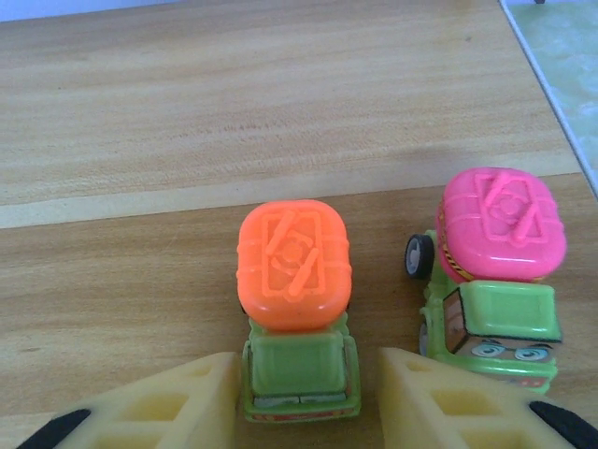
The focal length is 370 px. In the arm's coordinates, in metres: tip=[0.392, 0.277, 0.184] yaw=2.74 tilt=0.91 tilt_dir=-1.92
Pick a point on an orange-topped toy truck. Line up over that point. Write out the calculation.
Orange-topped toy truck: pixel (295, 272)
Where the gripper would land: (308, 367)
Offset right in the image ≈ 0.000 m
Offset up in the image ≈ 0.016 m
Image right, in the arm's axes = (cos(yaw), sin(yaw)) = (cos(2.74), sin(2.74)) = (-0.920, 0.391)
Image up, in the arm's axes = (-sin(yaw), cos(yaw)) = (-0.391, -0.920)
Move = offset right · image right + offset up · image up = 0.000 · (-0.920, 0.391) + 0.016 · (-0.391, -0.920) = (-0.006, -0.015) m
Target = tip + move = (0.392, 0.277) + (-0.006, -0.015) = (0.386, 0.262) m
Length of the move = √((-0.006)² + (-0.015)²) = 0.016 m
Lined up to begin with (within 0.02 m)? 0.016 < 0.02, so yes
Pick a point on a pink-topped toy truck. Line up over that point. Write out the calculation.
Pink-topped toy truck: pixel (500, 247)
Where the gripper would land: (308, 367)
Offset right in the image ≈ 0.044 m
Offset up in the image ≈ 0.020 m
Image right, in the arm's axes = (cos(yaw), sin(yaw)) = (cos(2.74), sin(2.74)) = (-0.920, 0.391)
Image up, in the arm's axes = (-sin(yaw), cos(yaw)) = (-0.391, -0.920)
Move = offset right · image right + offset up · image up = 0.044 · (-0.920, 0.391) + 0.020 · (-0.391, -0.920) = (-0.048, -0.001) m
Target = tip + move = (0.392, 0.277) + (-0.048, -0.001) = (0.344, 0.276) m
Length of the move = √((-0.048)² + (-0.001)²) = 0.048 m
Lined up to begin with (within 0.02 m)? 0.048 ≥ 0.02, so no
